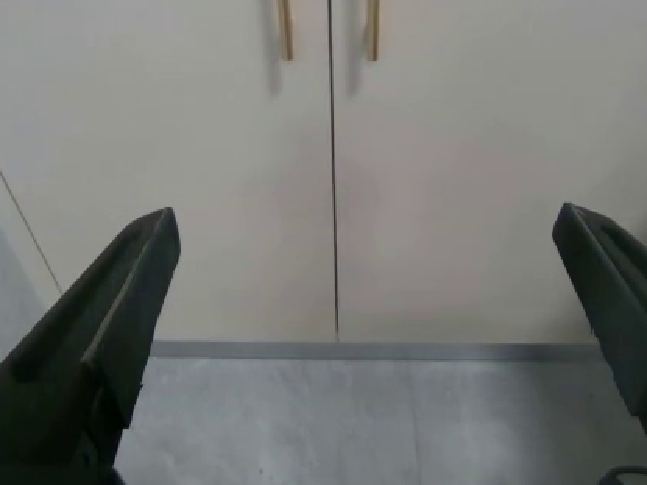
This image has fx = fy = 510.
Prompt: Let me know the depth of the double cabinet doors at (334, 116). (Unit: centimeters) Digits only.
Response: 53.7

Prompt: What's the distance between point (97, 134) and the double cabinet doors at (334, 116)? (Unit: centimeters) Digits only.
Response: 25.7

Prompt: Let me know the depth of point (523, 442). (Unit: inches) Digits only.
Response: 30.4

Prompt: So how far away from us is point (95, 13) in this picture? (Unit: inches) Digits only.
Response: 18.7

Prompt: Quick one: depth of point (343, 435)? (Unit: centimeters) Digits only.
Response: 79.4

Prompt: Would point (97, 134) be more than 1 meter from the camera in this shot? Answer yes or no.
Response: No.

